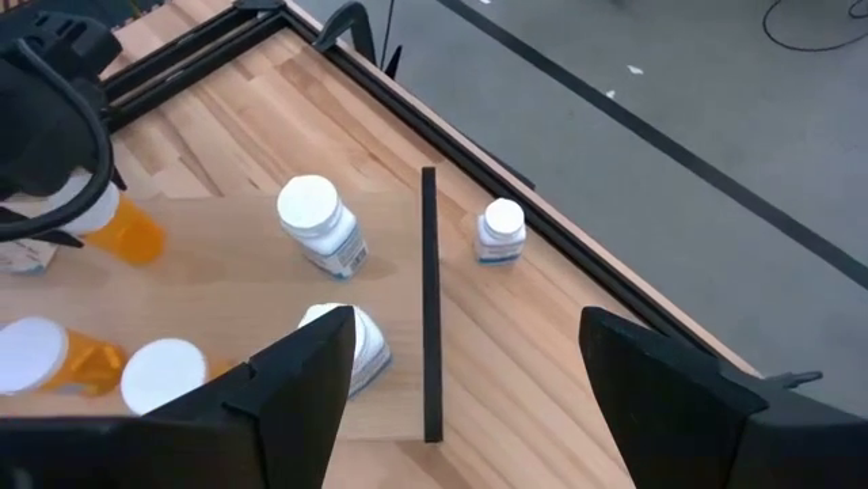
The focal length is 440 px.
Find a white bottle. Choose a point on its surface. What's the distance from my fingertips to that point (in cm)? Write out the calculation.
Where the fingertips would meet: at (473, 321), depth ≈ 10.9 cm
White bottle: at (318, 222), depth ≈ 27.4 cm
Ahead = object depth − fingertip depth = 27.4 − 10.9 = 16.5 cm
Right of the fingertips ≈ -8.1 cm
Down from the fingertips ≈ -3.4 cm
Straight-line distance = √(ahead² + right² + down²) = √(16.5² + (-8.1)² + (-3.4)²) = 18.7 cm
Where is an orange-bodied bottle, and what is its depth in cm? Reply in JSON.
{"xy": [56, 360], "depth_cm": 26.0}
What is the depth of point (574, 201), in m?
1.494
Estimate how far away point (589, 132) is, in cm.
161.6
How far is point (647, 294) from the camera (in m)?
0.474
